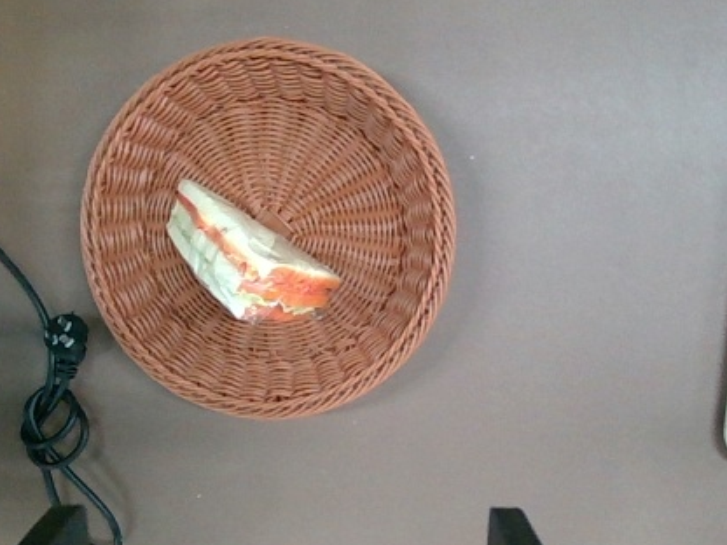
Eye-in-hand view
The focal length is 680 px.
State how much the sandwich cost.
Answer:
I can't tell the sandwich's price from the photo.
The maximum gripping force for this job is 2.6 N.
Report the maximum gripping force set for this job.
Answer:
The maximum gripping force is 2.6 N.
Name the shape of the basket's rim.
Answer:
Round
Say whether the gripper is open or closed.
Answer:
Open
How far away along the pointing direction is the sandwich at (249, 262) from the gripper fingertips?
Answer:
Around 31.2cm forward.
